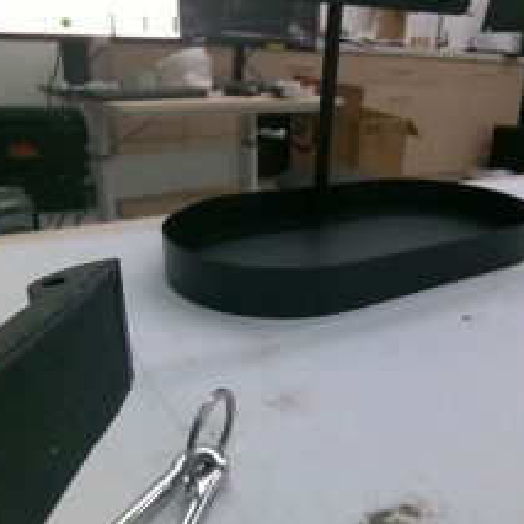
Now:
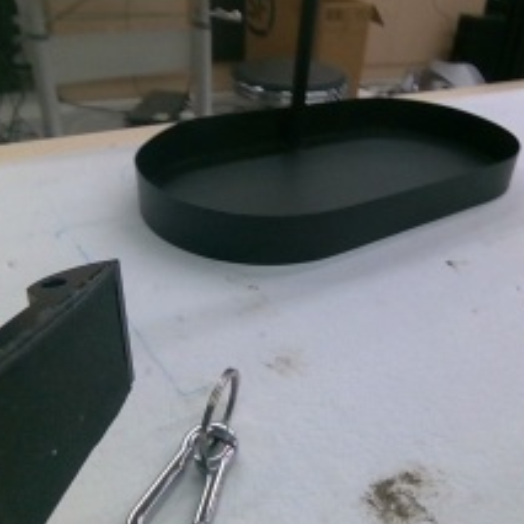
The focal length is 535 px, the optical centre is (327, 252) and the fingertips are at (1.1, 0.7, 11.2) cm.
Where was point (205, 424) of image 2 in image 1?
[193, 444]
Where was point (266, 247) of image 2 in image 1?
[281, 300]
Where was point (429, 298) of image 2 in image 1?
[442, 348]
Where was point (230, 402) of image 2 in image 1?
[225, 429]
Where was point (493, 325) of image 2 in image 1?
[508, 372]
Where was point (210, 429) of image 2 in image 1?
[199, 452]
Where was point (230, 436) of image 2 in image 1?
[220, 461]
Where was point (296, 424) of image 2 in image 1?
[292, 456]
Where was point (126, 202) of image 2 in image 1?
[154, 268]
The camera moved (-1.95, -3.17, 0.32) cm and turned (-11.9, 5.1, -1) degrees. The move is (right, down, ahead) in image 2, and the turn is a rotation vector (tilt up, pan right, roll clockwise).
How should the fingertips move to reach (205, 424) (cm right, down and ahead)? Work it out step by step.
Match in image 1: (193, 444)
Lens distortion: small
Without the rotation = (193, 444) rotated by (11.9, -5.1, 1) degrees = (147, 326)
Disparity in y = 326 - 424 = -98 px
Pixels from centre = 326 - 252 = 74 px
Depth = (focal length × move down - pixels from centre × move ahead) / disparity = (535 × (-3.17) - 74 × 0.32) / (-98) = (-1695.95 - 23.68) / (-98) = -1719.63 / (-98) = 17.5 cm
Right of the camera = (x - centre x) × depth / focal length = (205 - 327) × 17.5 / 535 = -4.0 cm
Down from the camera = (y - centre y) × depth / focal length = (424 - 252) × 17.5 / 535 = 5.6 cm
Offset = (right, down, depth) - fingertips = (-4.0, 5.6, 17.5) - (1.1, 0.7, 11.2) = (-5.1, 4.9, 6.3) cm
Between the fingers? no
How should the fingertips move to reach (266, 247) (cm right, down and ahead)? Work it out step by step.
Match in image 1: (281, 300)
Lens distortion: small
Without the rotation = (281, 300) rotated by (11.9, -5.1, 1) degrees = (232, 187)
Disparity in y = 187 - 247 = -60 px
Pixels from centre = 187 - 252 = -65 px
Depth = (focal length × move down - pixels from centre × move ahead) / disparity = (535 × (-3.17) - (-65) × 0.32) / (-60) = (-1695.95 - (-20.8)) / (-60) = -1675.15 / (-60) = 27.9 cm
Right of the camera = (x - centre x) × depth / focal length = (266 - 327) × 27.9 / 535 = -3.2 cm
Down from the camera = (y - centre y) × depth / focal length = (247 - 252) × 27.9 / 535 = -0.3 cm
Offset = (right, down, depth) - fingertips = (-3.2, -0.3, 27.9) - (1.1, 0.7, 11.2) = (-4.3, -1.0, 16.7) cm
Between the fingers? no
